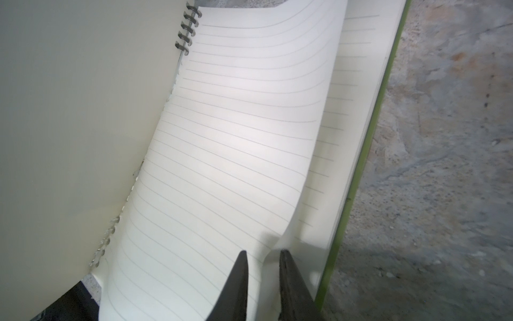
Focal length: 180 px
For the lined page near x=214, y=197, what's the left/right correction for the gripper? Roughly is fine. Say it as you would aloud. left by thirty-three millimetres
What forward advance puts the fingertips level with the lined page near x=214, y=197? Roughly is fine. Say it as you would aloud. forty-one millimetres
